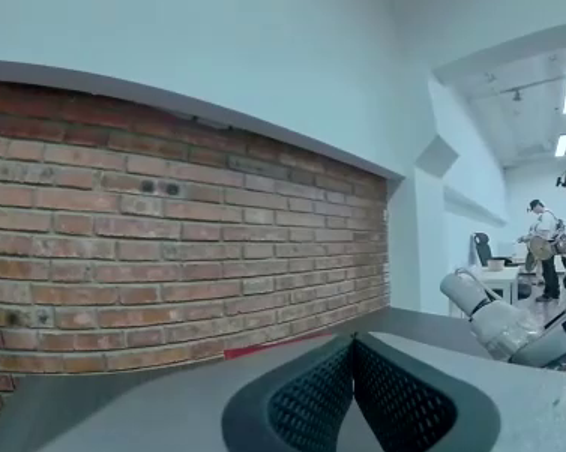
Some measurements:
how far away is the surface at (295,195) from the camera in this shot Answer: The distance between the lens and the surface at (295,195) is 91.0 cm.
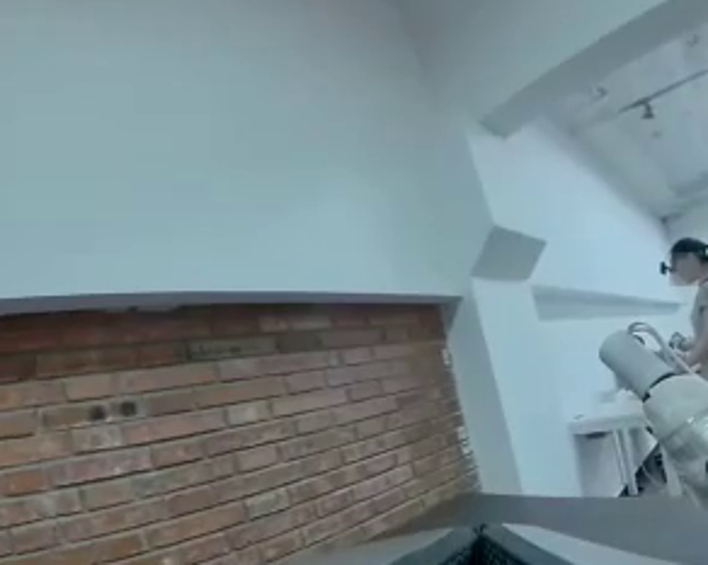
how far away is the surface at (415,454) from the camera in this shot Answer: The distance between the lens and the surface at (415,454) is 115.5 cm.
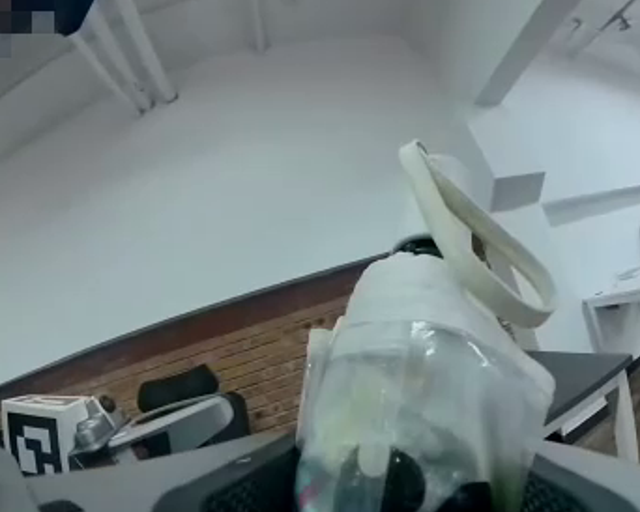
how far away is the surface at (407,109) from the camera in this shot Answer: The distance between the lens and the surface at (407,109) is 169.3 cm.
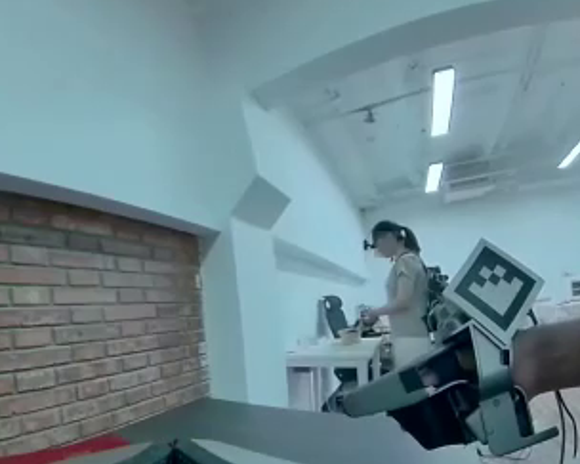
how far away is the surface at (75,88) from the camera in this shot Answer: The distance between the lens and the surface at (75,88) is 72.1 cm.
